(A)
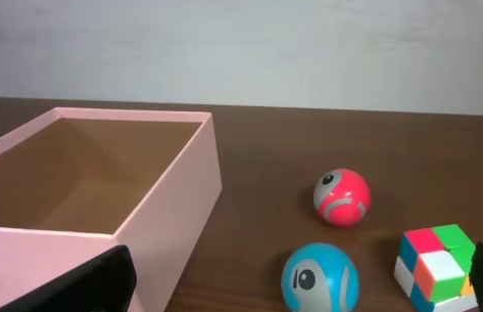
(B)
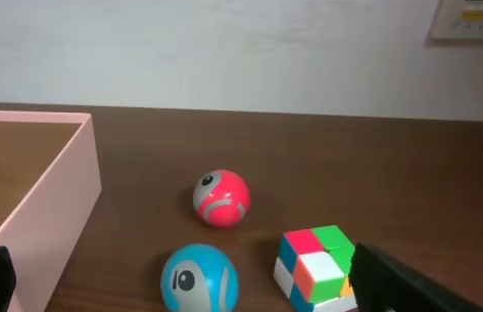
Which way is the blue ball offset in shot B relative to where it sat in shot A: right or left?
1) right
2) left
2) left
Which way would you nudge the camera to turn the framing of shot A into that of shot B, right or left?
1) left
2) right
2) right
